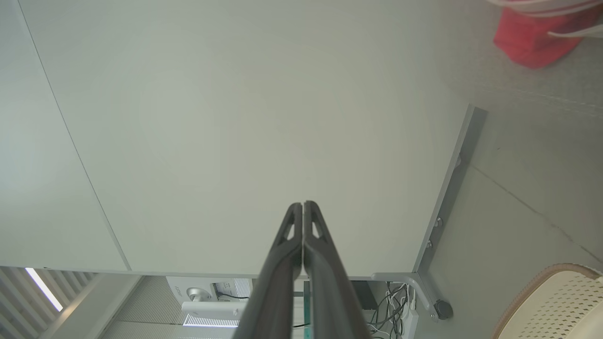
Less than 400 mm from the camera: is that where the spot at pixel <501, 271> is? no
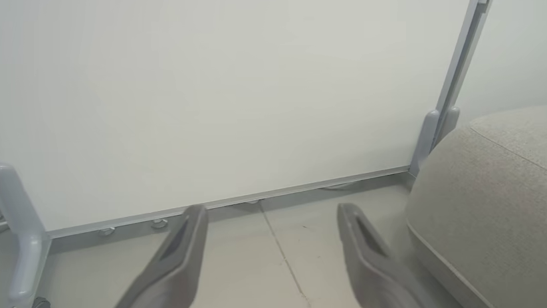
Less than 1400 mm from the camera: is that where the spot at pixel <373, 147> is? yes
